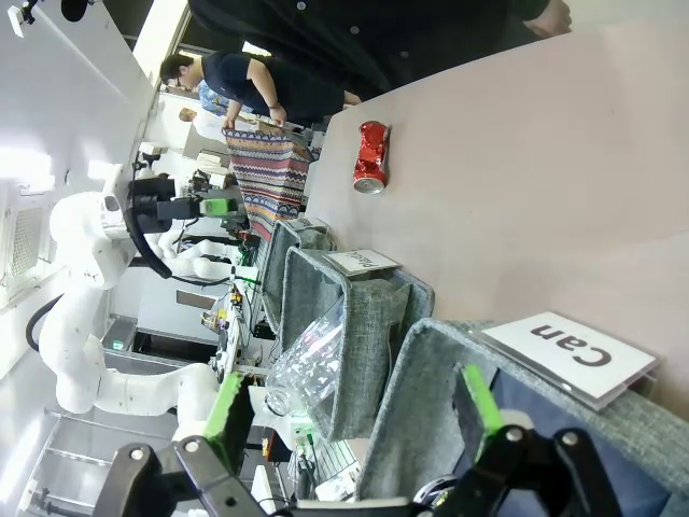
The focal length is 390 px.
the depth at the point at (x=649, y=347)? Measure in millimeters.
About 201 millimeters.
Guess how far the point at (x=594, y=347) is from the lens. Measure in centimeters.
About 21.9 centimeters.
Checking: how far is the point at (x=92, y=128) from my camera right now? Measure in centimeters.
About 315.8 centimeters.
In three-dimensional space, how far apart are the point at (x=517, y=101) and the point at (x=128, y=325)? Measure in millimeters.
About 5867 millimeters.
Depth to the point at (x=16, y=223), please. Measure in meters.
About 2.077 meters.
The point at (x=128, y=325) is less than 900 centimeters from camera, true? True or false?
True.
